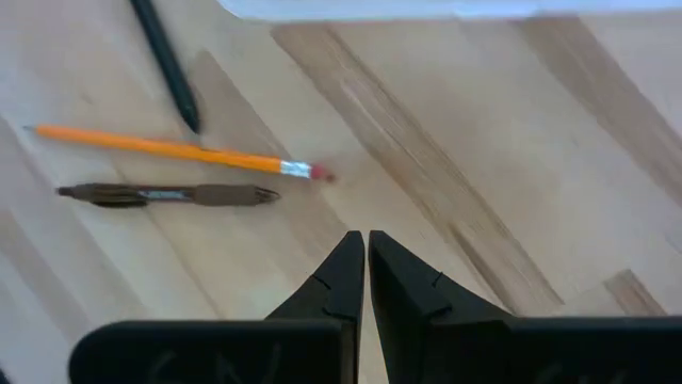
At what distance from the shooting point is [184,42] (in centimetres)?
17.6

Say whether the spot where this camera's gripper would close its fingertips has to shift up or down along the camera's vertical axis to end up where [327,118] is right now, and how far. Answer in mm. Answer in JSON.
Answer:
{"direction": "up", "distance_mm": 53}

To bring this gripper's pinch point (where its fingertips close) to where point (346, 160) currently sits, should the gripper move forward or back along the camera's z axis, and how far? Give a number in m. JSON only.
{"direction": "forward", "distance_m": 0.056}

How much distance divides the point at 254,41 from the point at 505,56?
11.4 cm

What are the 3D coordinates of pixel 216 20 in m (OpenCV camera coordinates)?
(-0.061, -0.084, 0.170)

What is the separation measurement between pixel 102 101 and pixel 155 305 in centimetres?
12.1

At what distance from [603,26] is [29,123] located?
300mm

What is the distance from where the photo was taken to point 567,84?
13.9 centimetres

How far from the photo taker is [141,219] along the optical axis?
0.198 m

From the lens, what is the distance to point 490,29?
143 millimetres

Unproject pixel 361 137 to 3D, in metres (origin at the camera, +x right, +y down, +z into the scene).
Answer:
(0.010, -0.026, 0.162)

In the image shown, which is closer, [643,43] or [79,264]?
[643,43]

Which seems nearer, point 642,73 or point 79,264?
point 642,73

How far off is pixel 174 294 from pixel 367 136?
144 millimetres

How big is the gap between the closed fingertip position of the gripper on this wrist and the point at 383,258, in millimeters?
19

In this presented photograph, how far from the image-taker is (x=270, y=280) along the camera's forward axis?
185 millimetres

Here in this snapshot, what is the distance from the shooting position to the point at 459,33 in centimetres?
14.6

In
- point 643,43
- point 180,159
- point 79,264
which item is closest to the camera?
point 643,43

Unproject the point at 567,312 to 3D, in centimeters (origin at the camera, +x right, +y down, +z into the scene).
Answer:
(10.1, 5.3, 15.2)

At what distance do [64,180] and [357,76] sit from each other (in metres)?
0.187

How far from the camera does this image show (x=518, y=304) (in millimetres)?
157

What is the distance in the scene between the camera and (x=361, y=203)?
0.547 feet

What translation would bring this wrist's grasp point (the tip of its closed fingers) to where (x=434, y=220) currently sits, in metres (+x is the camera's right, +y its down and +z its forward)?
(0.033, -0.006, 0.051)

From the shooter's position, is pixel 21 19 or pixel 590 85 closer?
pixel 590 85

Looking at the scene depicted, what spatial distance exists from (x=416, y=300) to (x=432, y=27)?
4.89 inches

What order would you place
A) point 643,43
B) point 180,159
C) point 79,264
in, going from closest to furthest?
point 643,43 → point 180,159 → point 79,264

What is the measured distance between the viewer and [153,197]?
190 millimetres
